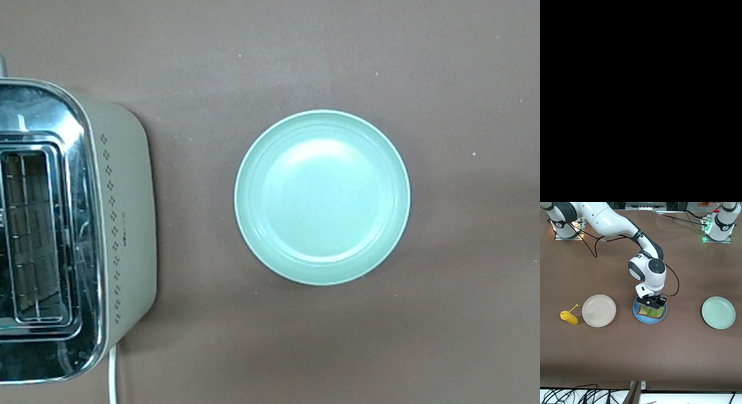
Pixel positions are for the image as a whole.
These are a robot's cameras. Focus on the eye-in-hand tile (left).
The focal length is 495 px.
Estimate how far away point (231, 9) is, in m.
0.55
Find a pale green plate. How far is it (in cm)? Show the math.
Pixel: (322, 197)
Endpoints: (234, 197), (410, 197)
Size in pixels = 410 - 234 = 176 px
True size ~ 20.0 cm
Depth = focal length * true size / size in pixels = 495 * 20.0 / 176 = 56.2 cm
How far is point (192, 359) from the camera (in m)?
0.60
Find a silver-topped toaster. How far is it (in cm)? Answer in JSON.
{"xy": [98, 225], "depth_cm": 40.1}
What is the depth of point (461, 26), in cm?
56.5
